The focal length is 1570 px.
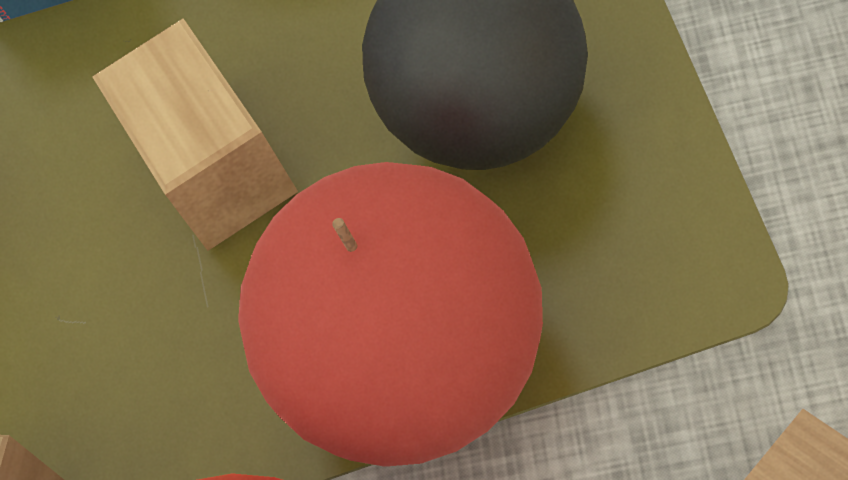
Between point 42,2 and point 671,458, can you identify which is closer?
point 671,458

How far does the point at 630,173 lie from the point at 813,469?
0.329ft

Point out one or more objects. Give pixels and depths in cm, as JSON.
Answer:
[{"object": "ball", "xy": [474, 76], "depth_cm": 36.8}]

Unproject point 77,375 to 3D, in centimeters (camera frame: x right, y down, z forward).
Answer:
(-9.1, 3.6, 41.3)

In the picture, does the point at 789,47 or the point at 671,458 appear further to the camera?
the point at 789,47

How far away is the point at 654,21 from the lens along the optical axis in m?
0.42

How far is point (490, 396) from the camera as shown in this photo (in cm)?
34.1

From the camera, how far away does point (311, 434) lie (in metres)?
0.35

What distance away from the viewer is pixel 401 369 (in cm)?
32.9

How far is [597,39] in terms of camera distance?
0.42 m

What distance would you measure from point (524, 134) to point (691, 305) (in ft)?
0.19

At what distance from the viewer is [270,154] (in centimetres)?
40.5

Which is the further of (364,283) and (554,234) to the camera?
(554,234)

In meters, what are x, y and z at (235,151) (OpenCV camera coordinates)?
(-0.048, -0.022, 0.397)

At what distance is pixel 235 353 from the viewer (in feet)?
1.33

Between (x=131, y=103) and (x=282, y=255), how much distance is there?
0.09m

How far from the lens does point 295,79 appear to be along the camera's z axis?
1.454ft

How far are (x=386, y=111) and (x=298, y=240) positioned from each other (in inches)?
2.28
